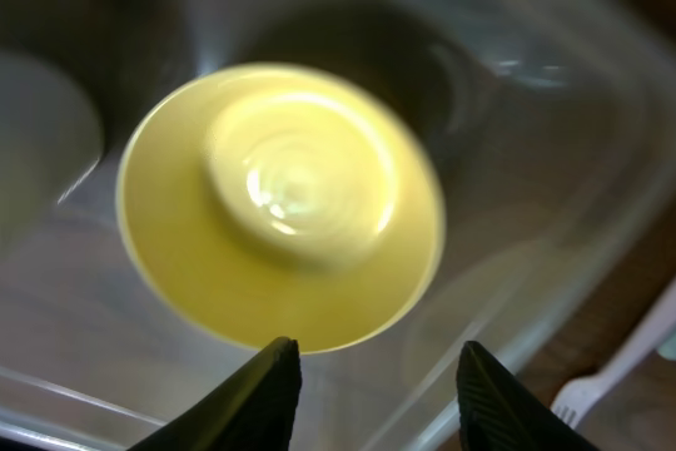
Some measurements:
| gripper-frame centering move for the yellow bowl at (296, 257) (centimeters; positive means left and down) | (+3.9, +2.7) |
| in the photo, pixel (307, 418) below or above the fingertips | below |
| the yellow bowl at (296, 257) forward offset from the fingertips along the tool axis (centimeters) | 10.3 |
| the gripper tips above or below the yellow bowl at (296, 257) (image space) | below |
